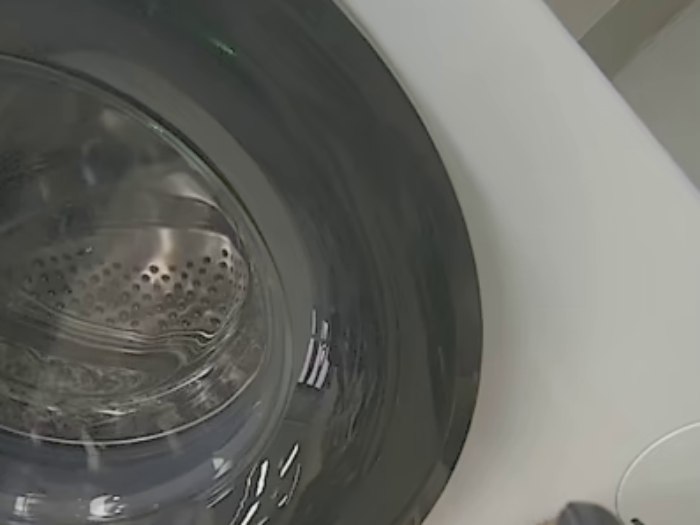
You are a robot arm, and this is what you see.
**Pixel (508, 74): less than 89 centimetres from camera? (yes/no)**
yes

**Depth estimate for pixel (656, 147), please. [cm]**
42.6 centimetres

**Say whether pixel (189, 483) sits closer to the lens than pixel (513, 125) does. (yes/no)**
no

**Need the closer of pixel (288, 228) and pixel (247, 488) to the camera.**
pixel (288, 228)

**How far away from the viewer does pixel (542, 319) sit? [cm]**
46.3 centimetres

